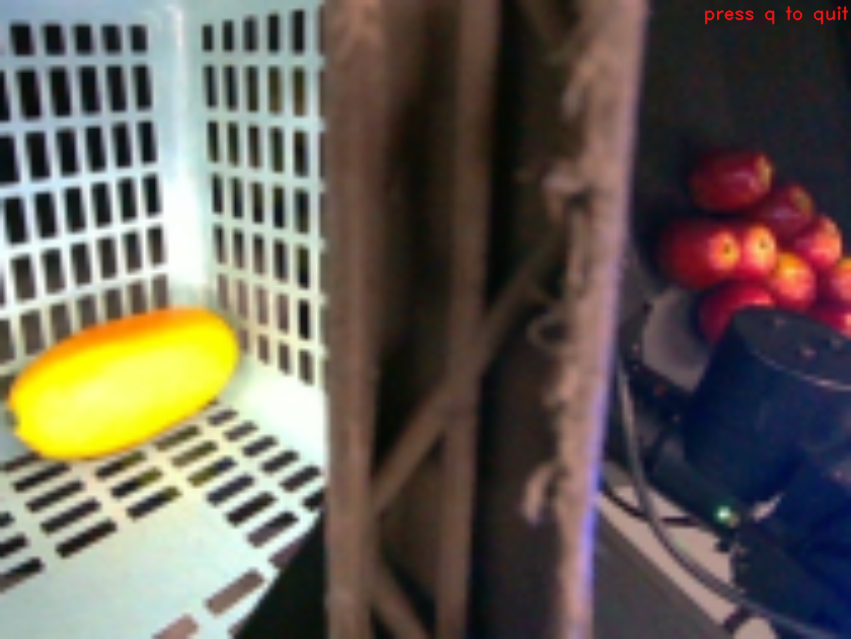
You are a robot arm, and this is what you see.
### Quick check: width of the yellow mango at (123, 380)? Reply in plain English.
To fit around the yellow mango at (123, 380), the fingers should spread 6.0 centimetres.

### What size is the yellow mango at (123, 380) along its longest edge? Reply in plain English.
Measured end to end, the yellow mango at (123, 380) is approximately 11.0 centimetres.

